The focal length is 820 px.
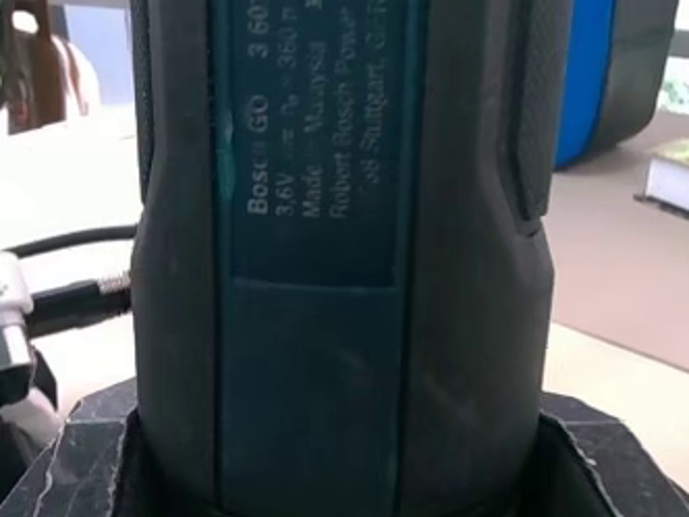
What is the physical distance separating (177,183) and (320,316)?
16 millimetres

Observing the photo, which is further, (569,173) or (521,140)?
(569,173)

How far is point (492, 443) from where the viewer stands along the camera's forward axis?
70 millimetres

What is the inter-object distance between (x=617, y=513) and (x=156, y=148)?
0.05 meters

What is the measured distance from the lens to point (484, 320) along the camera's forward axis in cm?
6.6

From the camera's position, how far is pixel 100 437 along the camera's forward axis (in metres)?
0.07

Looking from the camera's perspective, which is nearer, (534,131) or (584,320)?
(534,131)

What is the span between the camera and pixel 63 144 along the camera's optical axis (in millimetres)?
709

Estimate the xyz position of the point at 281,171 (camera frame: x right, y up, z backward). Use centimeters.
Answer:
(-0.5, 0.7, -6.2)

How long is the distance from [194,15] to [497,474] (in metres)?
0.05

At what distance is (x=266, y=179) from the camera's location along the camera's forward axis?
0.06m

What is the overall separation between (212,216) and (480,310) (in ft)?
0.07

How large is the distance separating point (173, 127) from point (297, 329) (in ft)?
0.06

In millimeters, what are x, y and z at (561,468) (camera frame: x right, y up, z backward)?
(20, -19, -75)

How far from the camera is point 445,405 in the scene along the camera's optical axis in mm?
66

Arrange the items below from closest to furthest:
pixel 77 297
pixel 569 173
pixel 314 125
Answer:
1. pixel 314 125
2. pixel 77 297
3. pixel 569 173

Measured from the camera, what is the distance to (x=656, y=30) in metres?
0.61

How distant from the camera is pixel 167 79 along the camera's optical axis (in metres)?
0.06

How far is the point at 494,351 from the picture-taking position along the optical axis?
6.7cm

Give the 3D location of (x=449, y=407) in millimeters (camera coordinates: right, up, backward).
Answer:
(8, -12, -66)

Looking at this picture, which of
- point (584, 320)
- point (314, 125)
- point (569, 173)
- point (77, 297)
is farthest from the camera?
point (569, 173)

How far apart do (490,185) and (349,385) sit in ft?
0.06

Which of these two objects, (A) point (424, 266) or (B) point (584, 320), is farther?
(B) point (584, 320)
